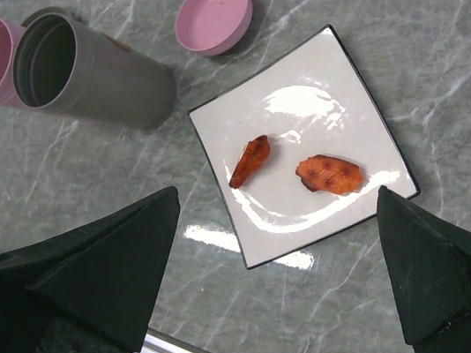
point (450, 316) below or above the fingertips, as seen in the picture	below
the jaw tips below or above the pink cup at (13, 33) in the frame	below
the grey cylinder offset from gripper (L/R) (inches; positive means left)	8.4
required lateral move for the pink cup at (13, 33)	left
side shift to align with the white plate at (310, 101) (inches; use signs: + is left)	-1.1
